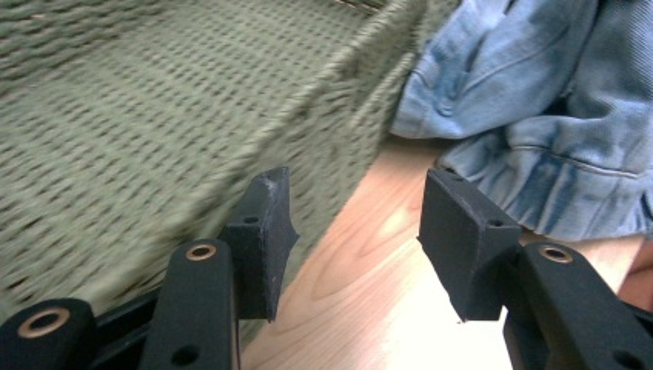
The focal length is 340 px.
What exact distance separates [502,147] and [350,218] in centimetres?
11.3

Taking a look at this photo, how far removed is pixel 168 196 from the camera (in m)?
0.221

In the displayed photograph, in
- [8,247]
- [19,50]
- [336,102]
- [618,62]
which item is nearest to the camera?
[336,102]

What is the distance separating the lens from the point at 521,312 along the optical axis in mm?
68

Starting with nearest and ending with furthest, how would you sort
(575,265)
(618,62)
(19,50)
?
(575,265) < (618,62) < (19,50)

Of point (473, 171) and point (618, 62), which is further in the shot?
point (473, 171)

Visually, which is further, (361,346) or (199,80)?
(199,80)

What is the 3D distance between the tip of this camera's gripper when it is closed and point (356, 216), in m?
0.111

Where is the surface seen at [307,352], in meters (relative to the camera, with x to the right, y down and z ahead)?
(-0.010, 0.088, 0.175)

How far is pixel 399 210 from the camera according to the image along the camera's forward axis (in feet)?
0.751

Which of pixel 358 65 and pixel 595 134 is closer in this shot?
pixel 358 65

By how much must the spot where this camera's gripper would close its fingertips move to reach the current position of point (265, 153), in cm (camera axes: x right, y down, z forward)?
(-2.7, -1.7, -1.6)

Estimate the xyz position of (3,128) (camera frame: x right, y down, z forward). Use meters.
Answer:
(-0.234, -0.041, 0.241)

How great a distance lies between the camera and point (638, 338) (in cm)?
5.0

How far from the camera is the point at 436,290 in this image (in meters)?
0.199

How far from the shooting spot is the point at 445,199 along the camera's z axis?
9.1 cm

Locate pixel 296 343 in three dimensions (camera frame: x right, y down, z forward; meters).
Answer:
(-0.016, 0.084, 0.177)

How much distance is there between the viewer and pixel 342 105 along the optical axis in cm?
15.1

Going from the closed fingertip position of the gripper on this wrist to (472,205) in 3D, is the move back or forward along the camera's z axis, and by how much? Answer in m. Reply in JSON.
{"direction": "back", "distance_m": 0.032}

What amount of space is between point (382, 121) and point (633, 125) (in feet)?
0.420

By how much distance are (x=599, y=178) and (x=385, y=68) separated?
0.126 meters

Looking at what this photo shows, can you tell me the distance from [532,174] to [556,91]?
5.7 cm

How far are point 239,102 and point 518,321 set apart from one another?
254mm

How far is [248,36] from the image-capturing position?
1.077 ft

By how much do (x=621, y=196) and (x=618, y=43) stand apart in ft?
0.256

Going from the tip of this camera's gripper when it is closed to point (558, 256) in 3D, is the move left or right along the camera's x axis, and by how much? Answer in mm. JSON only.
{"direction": "right", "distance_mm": 39}

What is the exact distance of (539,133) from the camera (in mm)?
191
